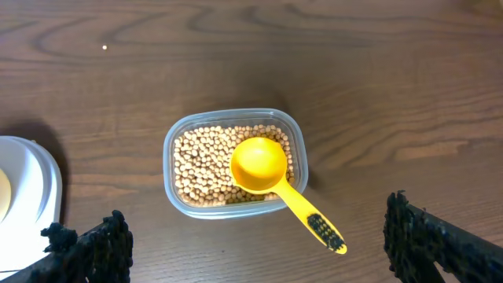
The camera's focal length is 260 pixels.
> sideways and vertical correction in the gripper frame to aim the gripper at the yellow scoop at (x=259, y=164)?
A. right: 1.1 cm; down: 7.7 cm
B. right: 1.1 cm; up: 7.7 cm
A
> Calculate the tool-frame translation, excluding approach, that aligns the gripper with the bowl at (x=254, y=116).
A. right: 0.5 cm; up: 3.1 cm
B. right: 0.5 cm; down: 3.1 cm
B
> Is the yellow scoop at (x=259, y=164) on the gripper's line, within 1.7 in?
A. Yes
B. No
B
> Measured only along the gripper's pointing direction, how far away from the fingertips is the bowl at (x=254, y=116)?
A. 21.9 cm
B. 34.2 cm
A
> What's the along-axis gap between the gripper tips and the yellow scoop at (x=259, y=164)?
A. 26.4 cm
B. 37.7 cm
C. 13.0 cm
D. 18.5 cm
D
